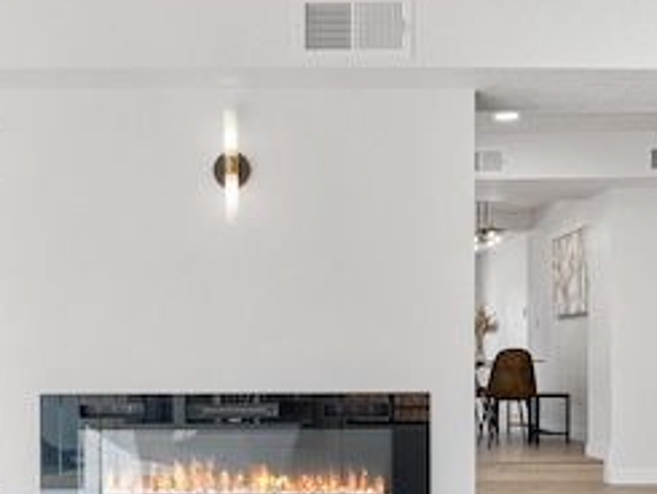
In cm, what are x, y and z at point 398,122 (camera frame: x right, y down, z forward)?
(22, -40, 297)

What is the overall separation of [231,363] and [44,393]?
63 centimetres

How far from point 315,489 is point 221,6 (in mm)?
1564

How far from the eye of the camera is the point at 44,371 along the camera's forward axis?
278 centimetres

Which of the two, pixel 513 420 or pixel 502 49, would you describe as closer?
pixel 502 49

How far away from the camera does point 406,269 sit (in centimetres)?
292

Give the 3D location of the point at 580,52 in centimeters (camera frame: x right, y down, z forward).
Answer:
(76, -58, 288)

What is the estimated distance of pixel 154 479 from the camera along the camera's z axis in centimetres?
278

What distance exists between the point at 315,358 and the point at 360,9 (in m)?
1.10

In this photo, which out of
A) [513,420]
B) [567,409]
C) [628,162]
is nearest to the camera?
[628,162]

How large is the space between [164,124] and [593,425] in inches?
226

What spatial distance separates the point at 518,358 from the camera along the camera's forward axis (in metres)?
8.71

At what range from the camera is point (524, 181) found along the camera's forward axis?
6.18 meters

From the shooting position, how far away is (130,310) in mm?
2833

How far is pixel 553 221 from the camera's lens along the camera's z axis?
363 inches

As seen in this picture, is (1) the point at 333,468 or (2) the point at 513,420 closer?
(1) the point at 333,468

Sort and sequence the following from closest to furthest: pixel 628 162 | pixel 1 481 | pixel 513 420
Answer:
pixel 1 481 < pixel 628 162 < pixel 513 420

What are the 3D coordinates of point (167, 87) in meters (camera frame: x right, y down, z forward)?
(-0.54, -0.52, 2.91)

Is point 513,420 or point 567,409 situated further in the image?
point 513,420

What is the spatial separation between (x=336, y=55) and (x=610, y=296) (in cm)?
456

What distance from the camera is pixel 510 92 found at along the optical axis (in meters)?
3.10

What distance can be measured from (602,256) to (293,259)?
4928 mm

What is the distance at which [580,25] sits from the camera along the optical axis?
289 centimetres
